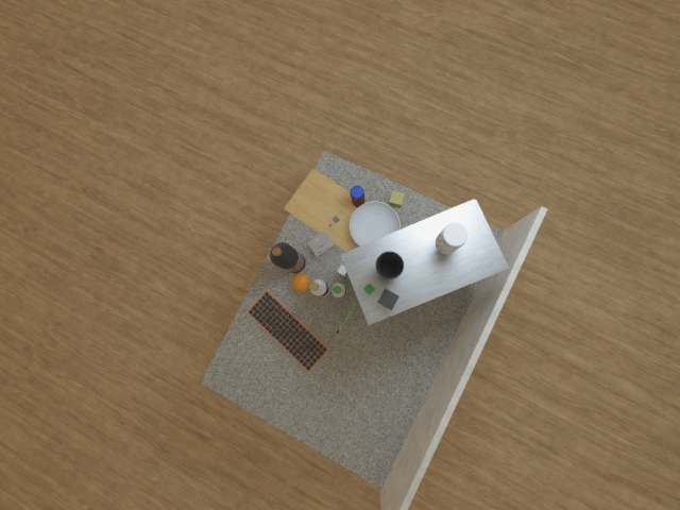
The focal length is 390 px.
**What's the camera depth reading for the bowl at (373,222)?**
1.59 metres.

**Using depth, how far is the keyboard at (288,330) from the bottle at (287,257)?**
0.36 metres.

**Find the distance between the bottle at (287,257) and the camera.**
1.34 metres.

**What distance separates the bowl at (373,222) from the spot at (265,304)?**
0.55 metres.

**How much distance separates the camera from the jar at (451,238)?**
0.99 metres.

**In terms of depth, which comes first from the camera: the keyboard at (288,330) or the spot at (430,482)?**
The keyboard at (288,330).

**How far does the spot at (515,207) lie from the point of view of this shot?**
2.22 metres.

**Is it the spot at (442,104) or the spot at (371,226) that's farther from the camera?**
The spot at (442,104).

